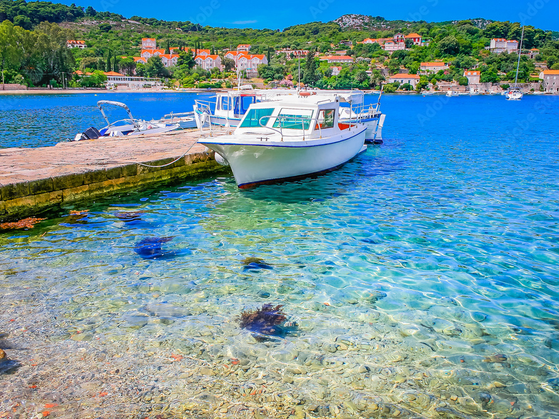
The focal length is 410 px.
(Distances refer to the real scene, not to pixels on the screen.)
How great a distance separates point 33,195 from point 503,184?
1245 cm

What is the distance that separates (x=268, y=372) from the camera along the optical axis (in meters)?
4.01

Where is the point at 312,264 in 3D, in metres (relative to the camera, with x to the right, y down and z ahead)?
(0.53, 0.88, 6.60)

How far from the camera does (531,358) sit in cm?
432

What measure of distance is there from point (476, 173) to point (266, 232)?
367 inches

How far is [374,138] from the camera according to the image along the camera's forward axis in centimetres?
2164

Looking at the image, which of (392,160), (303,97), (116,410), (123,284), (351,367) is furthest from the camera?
(392,160)

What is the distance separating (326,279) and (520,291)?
8.82 ft

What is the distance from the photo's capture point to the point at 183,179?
12894mm

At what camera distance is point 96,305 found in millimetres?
5193

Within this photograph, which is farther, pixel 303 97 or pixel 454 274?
pixel 303 97

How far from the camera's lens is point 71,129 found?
88.4 feet

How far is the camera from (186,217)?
9.23 meters

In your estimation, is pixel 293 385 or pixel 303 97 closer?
pixel 293 385

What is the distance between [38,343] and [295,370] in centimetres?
270

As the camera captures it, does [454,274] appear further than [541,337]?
Yes

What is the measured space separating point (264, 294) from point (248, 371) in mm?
1632

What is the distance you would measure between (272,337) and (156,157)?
9.06 metres

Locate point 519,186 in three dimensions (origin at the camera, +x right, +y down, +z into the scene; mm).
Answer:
(6955, -659, 12005)

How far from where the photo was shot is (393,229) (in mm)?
8288

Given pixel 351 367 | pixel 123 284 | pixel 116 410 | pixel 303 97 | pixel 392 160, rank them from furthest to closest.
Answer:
pixel 392 160 > pixel 303 97 > pixel 123 284 > pixel 351 367 > pixel 116 410

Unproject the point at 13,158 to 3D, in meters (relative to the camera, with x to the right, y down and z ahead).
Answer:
(-7.18, -1.38, 11.21)

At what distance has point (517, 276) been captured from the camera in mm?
6186
